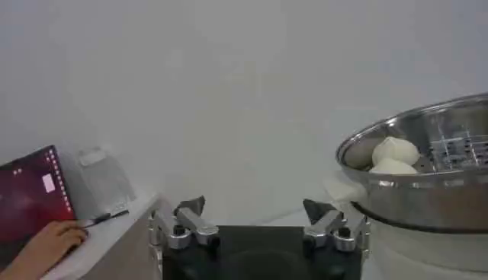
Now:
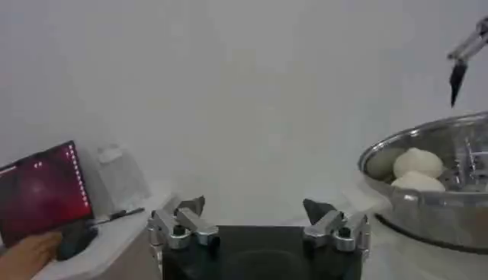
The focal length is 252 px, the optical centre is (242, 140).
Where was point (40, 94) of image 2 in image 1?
[16, 98]
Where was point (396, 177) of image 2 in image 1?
[373, 166]
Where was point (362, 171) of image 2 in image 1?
[340, 162]
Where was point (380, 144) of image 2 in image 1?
[358, 135]
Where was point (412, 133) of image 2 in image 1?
[388, 123]
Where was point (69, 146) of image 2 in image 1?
[50, 151]
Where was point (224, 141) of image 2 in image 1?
[208, 139]
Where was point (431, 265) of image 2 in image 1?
[406, 249]
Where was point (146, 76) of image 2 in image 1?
[126, 76]
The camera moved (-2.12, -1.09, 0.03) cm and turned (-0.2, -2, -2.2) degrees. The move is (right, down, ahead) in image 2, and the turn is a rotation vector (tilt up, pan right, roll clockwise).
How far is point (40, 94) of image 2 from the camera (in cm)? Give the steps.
Same point in image 1: (16, 98)
Lens distortion: small
With the camera's turn undone = (16, 98) rotated by (0.2, 2, 2.2) degrees = (33, 90)
Shift in x = 33 - 40 = -7 px, too small to triangulate
Estimated depth ≈ 79.8 cm
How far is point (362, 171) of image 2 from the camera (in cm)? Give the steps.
Same point in image 1: (340, 162)
Lens distortion: small
With the camera's turn undone = (340, 162) rotated by (0.2, 2, 2.2) degrees = (349, 165)
Shift in x = 349 - 362 = -13 px
Pixels from centre = 349 - 242 = 107 px
Depth = (focal length · move right - pixels from centre · move ahead) / shift = (252 · (-2.12) - 107 · 0.03) / (-13) = (-534.24 - 3.21) / (-13) = -537.45 / (-13) = 41.3 cm
